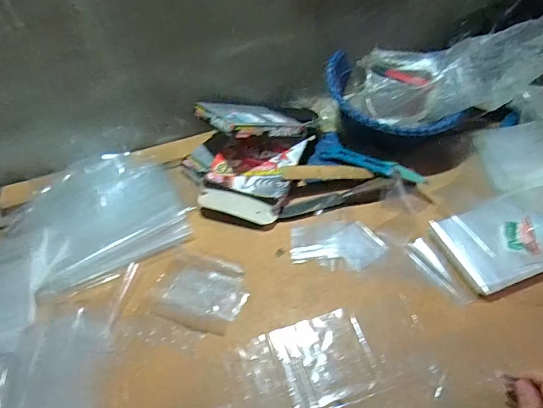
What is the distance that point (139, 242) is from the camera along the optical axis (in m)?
0.655

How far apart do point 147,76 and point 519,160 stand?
2.056ft

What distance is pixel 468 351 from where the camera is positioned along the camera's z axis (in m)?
0.504

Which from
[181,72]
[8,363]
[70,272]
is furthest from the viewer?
[181,72]

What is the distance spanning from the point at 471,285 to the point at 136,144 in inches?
24.29

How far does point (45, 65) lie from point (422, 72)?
62.4cm

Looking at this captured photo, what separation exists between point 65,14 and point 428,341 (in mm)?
665

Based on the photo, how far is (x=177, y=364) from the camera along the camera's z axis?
0.526 m

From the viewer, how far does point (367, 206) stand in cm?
66.1

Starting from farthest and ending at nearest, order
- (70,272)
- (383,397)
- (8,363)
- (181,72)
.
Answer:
(181,72) > (70,272) > (8,363) > (383,397)

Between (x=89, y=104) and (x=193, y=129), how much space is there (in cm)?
18.2

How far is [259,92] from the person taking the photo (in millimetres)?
735

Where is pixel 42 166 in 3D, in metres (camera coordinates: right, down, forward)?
(-0.435, -0.072, 0.784)

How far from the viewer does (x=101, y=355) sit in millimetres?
536

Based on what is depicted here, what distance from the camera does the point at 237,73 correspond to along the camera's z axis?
2.329 ft

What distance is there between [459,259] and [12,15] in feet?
2.306

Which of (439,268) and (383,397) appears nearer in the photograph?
(383,397)

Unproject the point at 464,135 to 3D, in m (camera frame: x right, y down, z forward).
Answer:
(0.345, -0.122, 0.739)

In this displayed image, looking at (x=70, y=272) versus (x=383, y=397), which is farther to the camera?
(x=70, y=272)

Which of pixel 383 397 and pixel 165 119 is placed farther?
pixel 165 119

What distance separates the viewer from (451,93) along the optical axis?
0.660m

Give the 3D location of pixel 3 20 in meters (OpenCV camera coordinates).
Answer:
(-0.373, -0.255, 0.578)

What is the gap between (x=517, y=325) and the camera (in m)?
0.513
